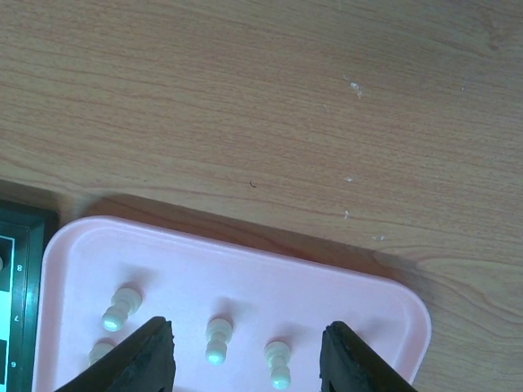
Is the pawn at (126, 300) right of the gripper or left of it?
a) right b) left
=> b
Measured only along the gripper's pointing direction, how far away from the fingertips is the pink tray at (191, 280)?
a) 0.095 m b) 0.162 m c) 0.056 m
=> a
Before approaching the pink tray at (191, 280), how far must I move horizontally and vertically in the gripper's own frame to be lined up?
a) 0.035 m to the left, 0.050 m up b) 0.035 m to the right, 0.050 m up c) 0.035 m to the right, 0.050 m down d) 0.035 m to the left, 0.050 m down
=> d
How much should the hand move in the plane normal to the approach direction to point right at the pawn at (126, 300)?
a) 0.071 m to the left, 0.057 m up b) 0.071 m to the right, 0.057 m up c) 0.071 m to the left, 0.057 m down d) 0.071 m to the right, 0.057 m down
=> c
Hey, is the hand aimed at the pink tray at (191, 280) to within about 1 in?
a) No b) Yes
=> a
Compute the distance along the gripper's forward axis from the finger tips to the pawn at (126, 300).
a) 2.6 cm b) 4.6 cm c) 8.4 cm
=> c
